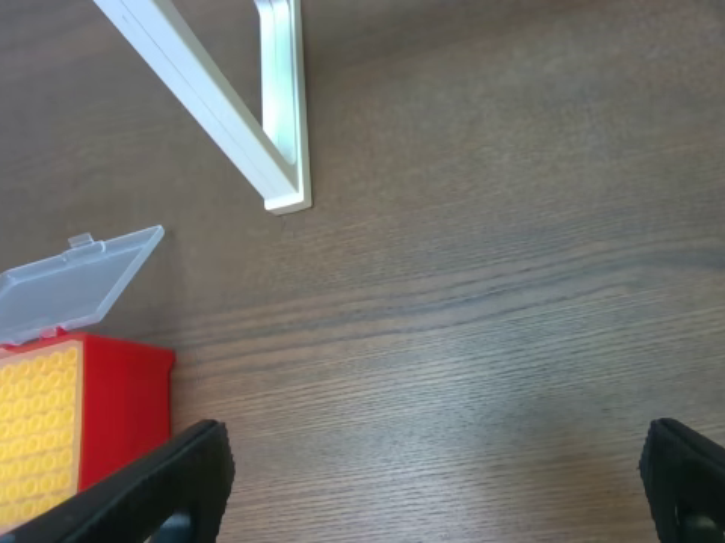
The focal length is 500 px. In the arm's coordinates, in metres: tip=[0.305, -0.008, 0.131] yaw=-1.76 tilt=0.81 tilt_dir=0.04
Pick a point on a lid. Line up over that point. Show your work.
Lid: pixel (56, 293)
Going straight down, the gripper lands at: (509, 426)
Error right in the picture: about -0.287 m
Error up in the picture: about 0.074 m
Picture right, in the arm's axes = (cos(yaw), sin(yaw)) = (cos(-1.76), sin(-1.76)) = (-0.188, -0.982)
Picture up, in the arm's axes = (-sin(yaw), cos(yaw)) = (0.982, -0.188)
Move = error right * picture right + error up * picture up = -0.287 * (-0.188, -0.982) + 0.074 * (0.982, -0.188) = (0.127, 0.268) m
Goal = tip + move = (0.305, -0.008) + (0.127, 0.268) = (0.432, 0.260) m
Distance to move = sqrt(0.127^2 + 0.268^2) = 0.297 m
Already lined up (within 0.02 m)? 0.297 >= 0.02, so no
